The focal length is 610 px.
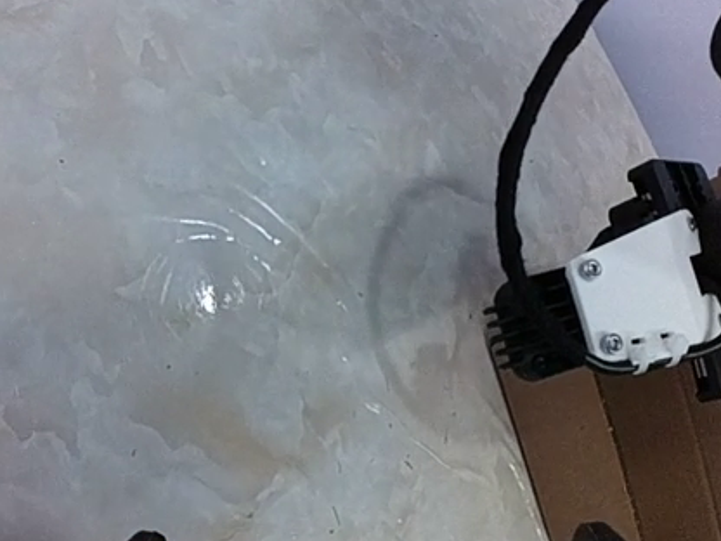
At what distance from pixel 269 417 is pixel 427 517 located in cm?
7.9

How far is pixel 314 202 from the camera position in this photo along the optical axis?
0.814 feet

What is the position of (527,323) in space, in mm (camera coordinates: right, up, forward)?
(57, -18, 203)

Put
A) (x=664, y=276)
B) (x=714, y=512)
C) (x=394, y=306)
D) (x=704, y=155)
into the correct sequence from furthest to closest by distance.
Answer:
(x=704, y=155) → (x=714, y=512) → (x=394, y=306) → (x=664, y=276)

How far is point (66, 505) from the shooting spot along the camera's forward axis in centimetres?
14.8

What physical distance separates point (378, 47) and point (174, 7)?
4.83 inches

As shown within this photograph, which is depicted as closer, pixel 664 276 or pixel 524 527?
pixel 664 276

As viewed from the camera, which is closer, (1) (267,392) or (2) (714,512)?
(1) (267,392)

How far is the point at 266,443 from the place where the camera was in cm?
19.6

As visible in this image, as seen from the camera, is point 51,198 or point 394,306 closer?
point 51,198

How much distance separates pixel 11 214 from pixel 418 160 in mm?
197

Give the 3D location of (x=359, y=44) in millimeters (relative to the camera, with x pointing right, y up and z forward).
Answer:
(-1, 119, 308)

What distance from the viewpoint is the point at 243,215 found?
0.730 feet

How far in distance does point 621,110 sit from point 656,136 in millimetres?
124

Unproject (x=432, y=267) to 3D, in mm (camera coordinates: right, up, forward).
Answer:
(33, 1, 281)

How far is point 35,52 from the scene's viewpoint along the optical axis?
18.6 centimetres

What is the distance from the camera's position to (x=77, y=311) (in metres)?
0.170

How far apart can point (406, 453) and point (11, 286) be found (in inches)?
6.11

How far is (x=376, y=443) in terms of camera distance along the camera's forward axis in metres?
0.225

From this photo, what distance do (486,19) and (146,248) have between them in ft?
1.100

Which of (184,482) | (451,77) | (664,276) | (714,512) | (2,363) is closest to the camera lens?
(2,363)

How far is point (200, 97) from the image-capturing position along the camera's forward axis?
22.8cm

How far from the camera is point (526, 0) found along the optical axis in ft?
1.639
